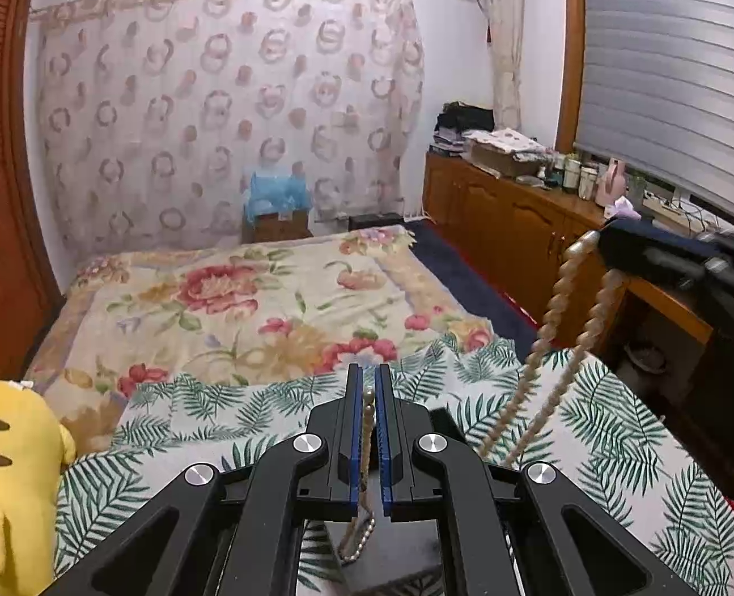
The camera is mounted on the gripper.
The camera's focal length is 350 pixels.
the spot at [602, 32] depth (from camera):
110.9 centimeters
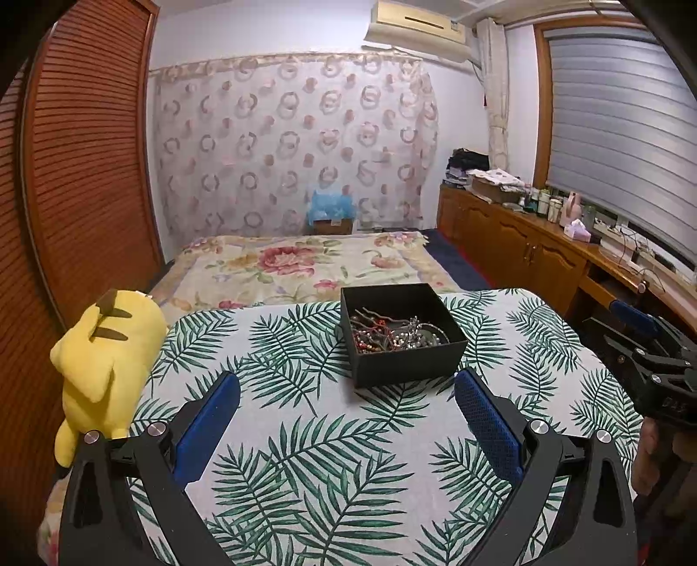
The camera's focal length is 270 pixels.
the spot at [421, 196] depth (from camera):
221.0 centimeters
